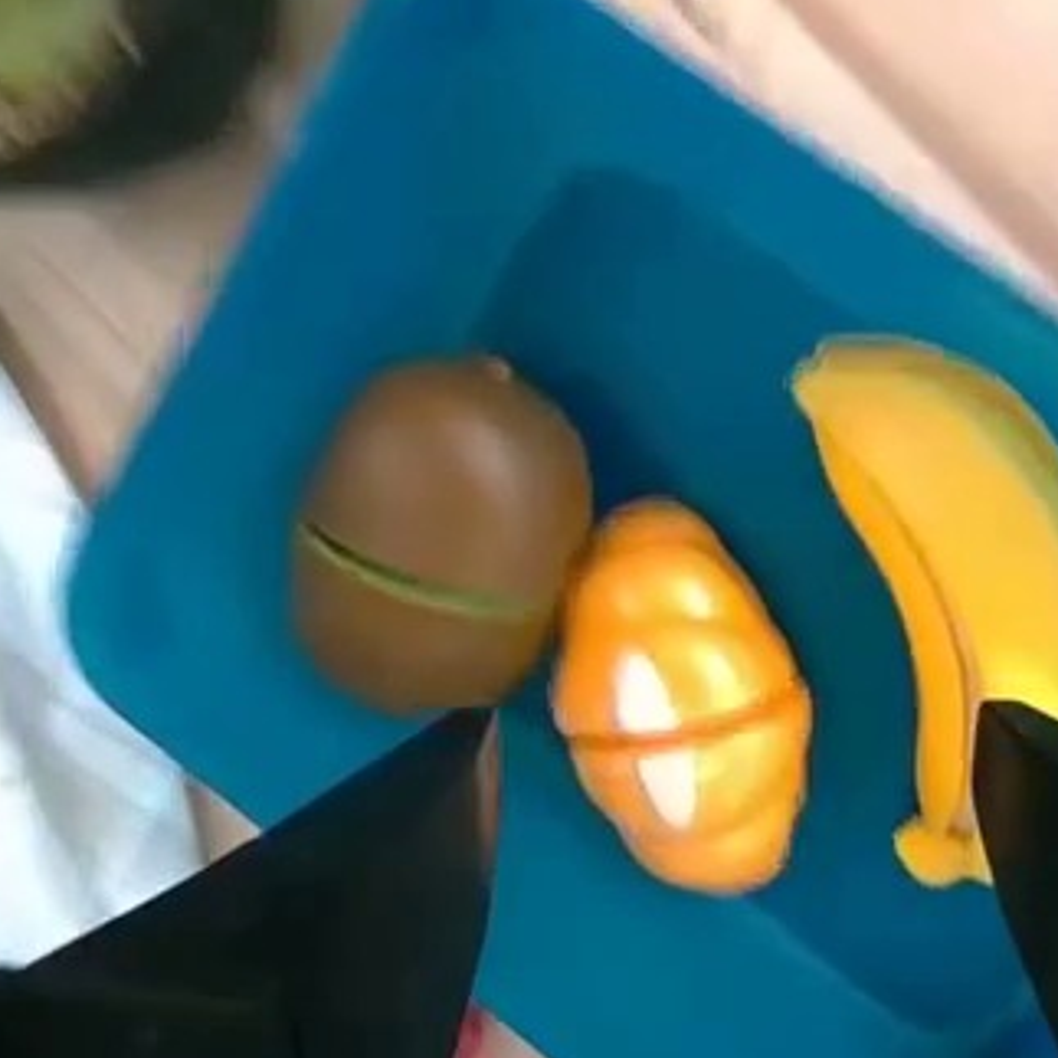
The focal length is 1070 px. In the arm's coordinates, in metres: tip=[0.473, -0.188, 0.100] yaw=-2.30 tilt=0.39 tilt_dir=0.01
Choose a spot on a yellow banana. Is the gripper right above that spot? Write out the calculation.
Yellow banana: pixel (974, 597)
Where the gripper would land: (844, 622)
Gap right in the picture ~ 0.023 m
Gap up in the picture ~ 0.009 m
Picture right, in the arm's axes = (cos(yaw), sin(yaw)) = (cos(-2.30), sin(-2.30)) = (-0.666, -0.746)
Picture up, in the arm's axes = (-sin(yaw), cos(yaw)) = (0.746, -0.666)
Move = gap right * picture right + gap up * picture up = 0.023 * (-0.666, -0.746) + 0.009 * (0.746, -0.666) = (-0.009, -0.023) m
New position = tip + move = (0.473, -0.188) + (-0.009, -0.023) = (0.464, -0.211) m
Distance to move = sqrt((-0.009)**2 + (-0.023)**2) = 0.025 m
Lined up (within 0.02 m)? 0.025 >= 0.02, so no
